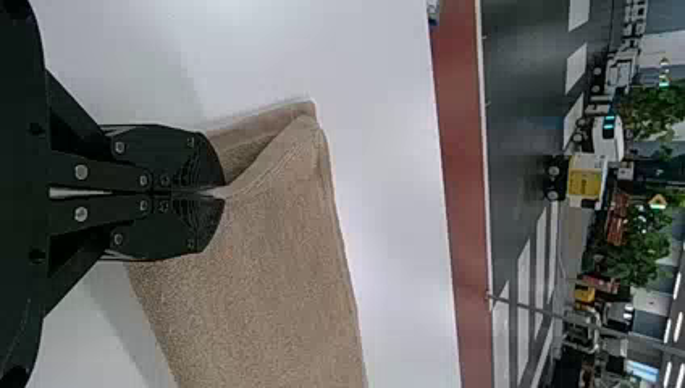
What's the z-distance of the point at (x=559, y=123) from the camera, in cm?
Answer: It's roughly 536 cm from the lens.
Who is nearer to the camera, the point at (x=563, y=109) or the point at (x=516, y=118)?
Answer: The point at (x=516, y=118) is nearer.
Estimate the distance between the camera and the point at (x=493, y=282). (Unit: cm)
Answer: 353 cm from the camera.
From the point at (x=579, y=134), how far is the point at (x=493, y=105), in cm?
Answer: It comes to 456 cm.
